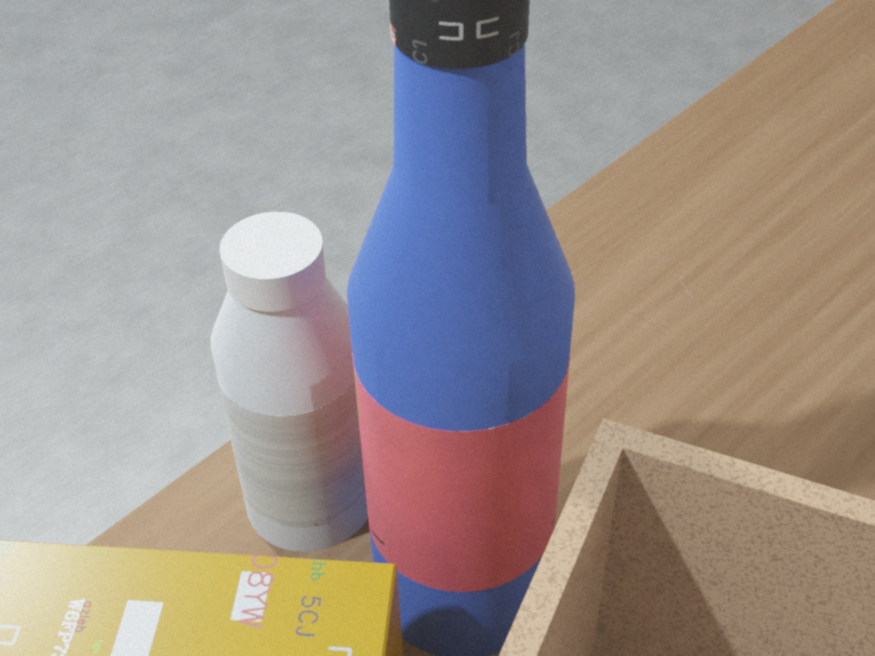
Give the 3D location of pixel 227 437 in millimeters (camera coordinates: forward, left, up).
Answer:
(1384, 246, -129)

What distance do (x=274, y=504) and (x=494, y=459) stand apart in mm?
113

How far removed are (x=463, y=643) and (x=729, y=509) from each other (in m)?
0.121

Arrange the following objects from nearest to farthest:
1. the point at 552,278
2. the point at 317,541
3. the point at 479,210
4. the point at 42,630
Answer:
the point at 479,210
the point at 552,278
the point at 42,630
the point at 317,541

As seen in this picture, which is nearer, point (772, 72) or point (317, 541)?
point (317, 541)

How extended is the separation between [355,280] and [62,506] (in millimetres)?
1110

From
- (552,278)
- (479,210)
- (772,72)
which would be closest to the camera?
(479,210)

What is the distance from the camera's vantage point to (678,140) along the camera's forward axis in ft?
1.923

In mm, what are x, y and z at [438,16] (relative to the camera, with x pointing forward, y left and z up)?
(238, 0, 63)

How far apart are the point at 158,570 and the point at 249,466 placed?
2.48 inches

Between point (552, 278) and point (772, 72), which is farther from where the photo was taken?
point (772, 72)

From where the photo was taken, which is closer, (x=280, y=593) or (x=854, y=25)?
(x=280, y=593)

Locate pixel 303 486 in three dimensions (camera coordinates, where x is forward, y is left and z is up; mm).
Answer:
(391, 45, -52)

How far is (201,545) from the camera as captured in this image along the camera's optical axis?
42.0 centimetres

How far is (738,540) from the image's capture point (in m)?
0.300

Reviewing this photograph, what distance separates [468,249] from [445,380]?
0.117 ft

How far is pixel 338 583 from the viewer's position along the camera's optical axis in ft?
1.087

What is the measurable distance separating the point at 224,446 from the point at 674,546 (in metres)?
0.201

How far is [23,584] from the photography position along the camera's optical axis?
0.333 meters

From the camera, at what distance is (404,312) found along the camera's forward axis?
0.287 metres

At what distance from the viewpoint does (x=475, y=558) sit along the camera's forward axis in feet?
1.136

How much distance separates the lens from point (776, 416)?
458mm

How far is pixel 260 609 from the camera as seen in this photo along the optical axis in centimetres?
32.6
